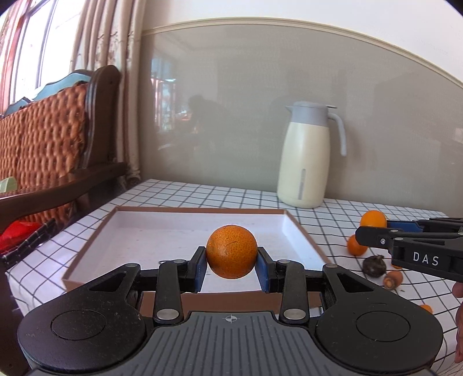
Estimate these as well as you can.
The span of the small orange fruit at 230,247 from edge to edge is 3cm.
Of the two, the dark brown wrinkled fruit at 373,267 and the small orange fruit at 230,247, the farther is the dark brown wrinkled fruit.
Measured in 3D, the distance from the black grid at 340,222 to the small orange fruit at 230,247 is 43cm.
